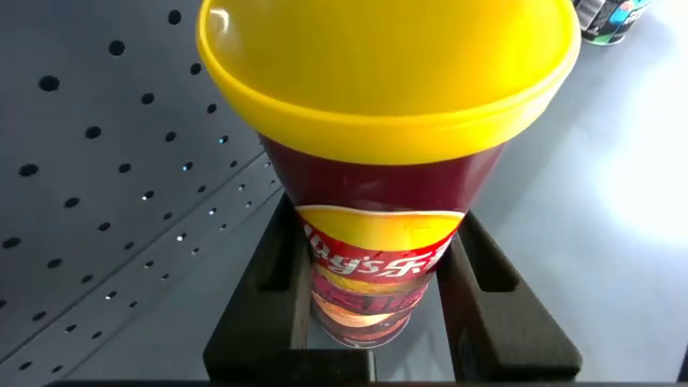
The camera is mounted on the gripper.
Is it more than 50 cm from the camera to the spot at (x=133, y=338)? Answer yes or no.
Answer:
no
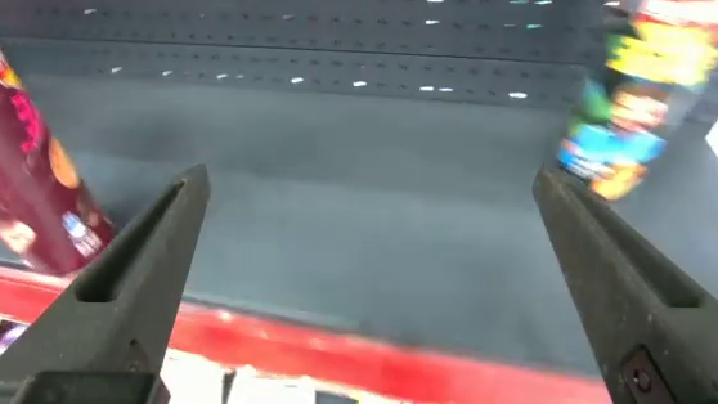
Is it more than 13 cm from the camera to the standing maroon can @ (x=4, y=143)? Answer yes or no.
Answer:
yes
